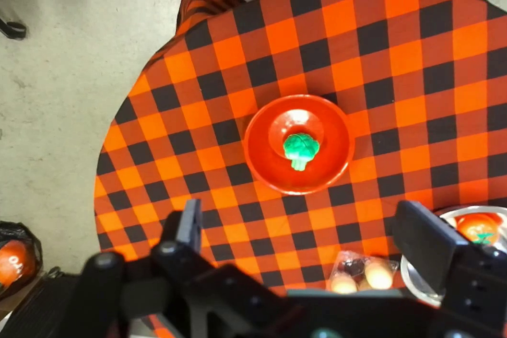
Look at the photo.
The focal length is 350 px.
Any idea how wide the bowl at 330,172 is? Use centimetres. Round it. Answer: Maybe 16 centimetres.
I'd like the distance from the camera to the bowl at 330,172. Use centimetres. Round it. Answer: It's 56 centimetres away.
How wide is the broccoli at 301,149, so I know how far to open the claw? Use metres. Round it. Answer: I'd estimate 0.05 metres.
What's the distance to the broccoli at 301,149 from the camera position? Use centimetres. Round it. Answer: The broccoli at 301,149 sits about 54 centimetres away.
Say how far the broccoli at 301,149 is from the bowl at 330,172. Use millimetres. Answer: My estimate is 65 millimetres.
